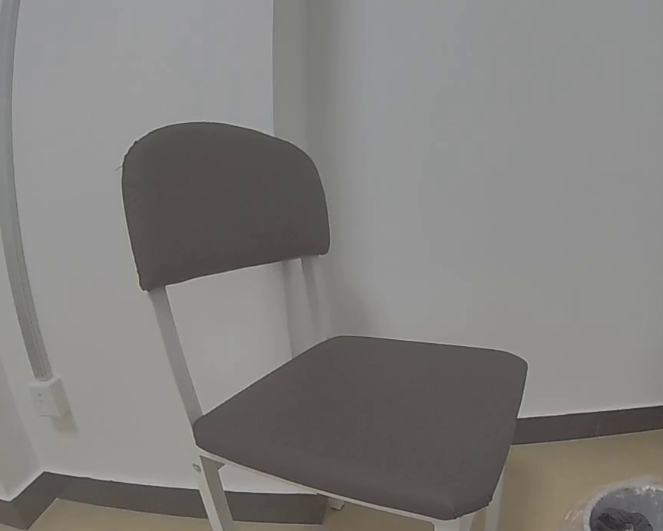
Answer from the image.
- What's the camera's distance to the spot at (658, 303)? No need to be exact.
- Maybe 85 cm.
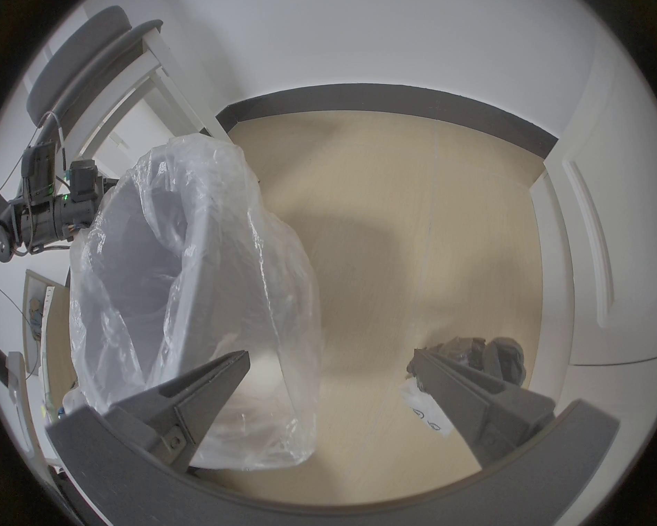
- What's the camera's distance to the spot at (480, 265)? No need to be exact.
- Maybe 25 cm.
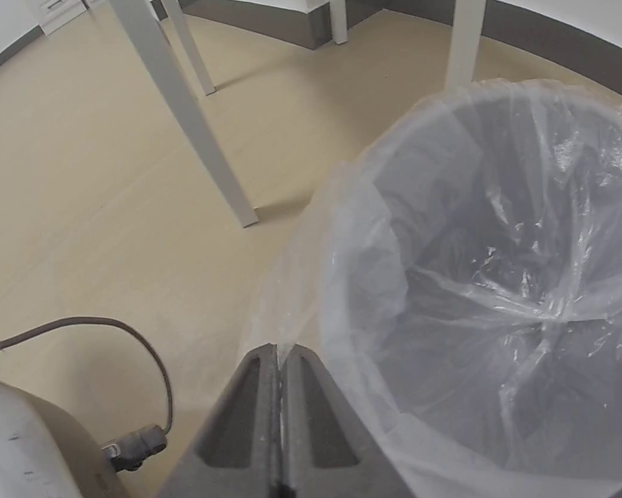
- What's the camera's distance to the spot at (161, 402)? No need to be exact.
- Maybe 33 cm.
